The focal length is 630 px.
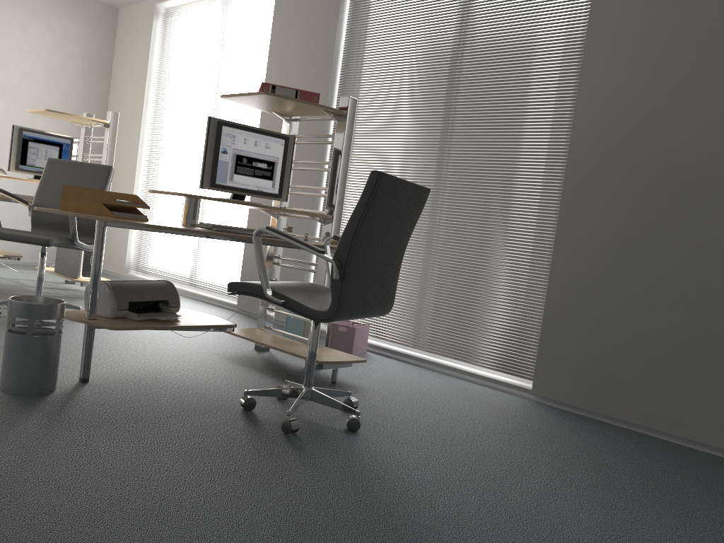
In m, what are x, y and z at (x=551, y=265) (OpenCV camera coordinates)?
(1.08, -0.03, 3.58)

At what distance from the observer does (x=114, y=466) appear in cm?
192

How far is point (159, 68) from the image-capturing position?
261 inches

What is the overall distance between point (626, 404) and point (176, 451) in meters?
2.32

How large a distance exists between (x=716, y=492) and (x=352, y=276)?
164 cm

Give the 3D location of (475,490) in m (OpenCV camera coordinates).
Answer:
(0.38, 0.74, 2.12)

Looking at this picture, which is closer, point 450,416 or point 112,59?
point 450,416

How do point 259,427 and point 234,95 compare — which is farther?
point 234,95

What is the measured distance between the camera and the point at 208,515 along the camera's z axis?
1.69 meters

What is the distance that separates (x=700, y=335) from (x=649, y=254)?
469 mm

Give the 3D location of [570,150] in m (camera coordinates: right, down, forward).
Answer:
(1.18, -0.68, 3.53)

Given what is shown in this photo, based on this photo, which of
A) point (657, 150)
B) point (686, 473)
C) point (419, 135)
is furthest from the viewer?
point (419, 135)

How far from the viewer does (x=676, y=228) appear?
3151 millimetres

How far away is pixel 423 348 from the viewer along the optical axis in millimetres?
4225

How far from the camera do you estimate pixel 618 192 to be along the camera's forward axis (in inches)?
132

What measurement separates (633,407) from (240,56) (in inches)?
180

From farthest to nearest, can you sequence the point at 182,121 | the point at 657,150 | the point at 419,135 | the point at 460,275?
the point at 182,121
the point at 419,135
the point at 460,275
the point at 657,150

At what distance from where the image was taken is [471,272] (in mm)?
4001

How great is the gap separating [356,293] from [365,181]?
7.59 ft

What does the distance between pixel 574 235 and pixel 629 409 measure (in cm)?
97

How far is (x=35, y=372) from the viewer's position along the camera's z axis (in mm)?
2474

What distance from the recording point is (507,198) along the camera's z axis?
3866 millimetres
